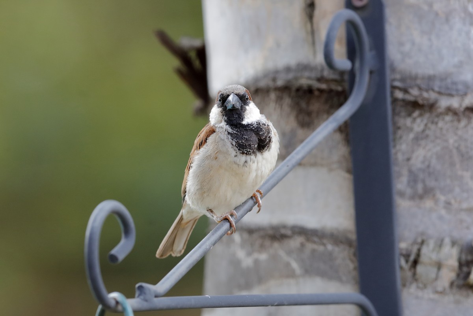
**Question:** What's the distance from my viewpoint to the house sparrow (cm)?
**Answer:** About 59.0 cm

**Question:** Tell me the width of the house sparrow in the real world. [cm]
**Answer:** About 5.3 cm

